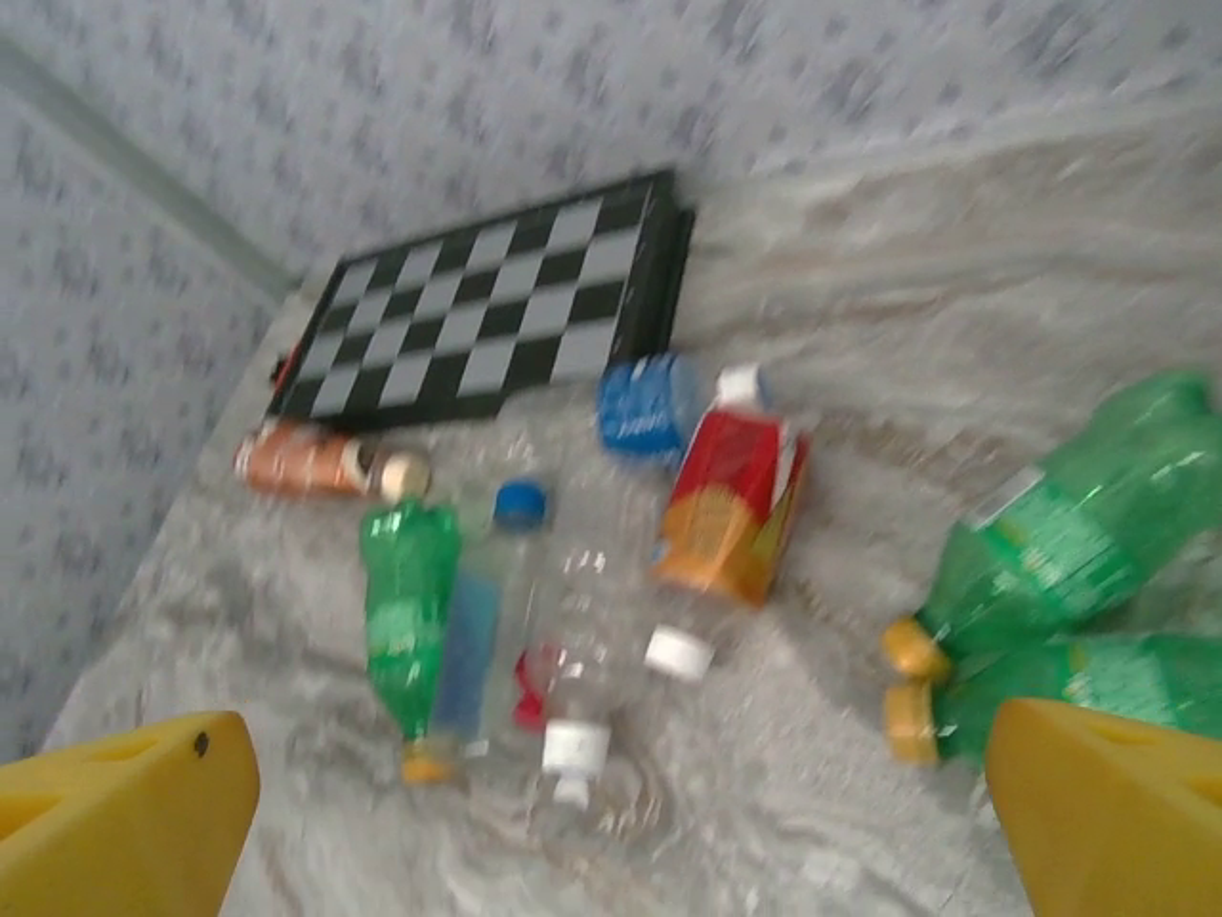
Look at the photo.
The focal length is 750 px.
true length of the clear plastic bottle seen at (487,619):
159 mm
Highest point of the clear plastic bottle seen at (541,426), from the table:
58 mm
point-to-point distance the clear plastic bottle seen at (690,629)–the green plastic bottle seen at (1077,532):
166 mm
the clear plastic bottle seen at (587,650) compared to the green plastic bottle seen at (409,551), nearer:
the clear plastic bottle
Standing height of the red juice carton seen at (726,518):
64 mm
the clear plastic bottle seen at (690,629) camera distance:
352 mm
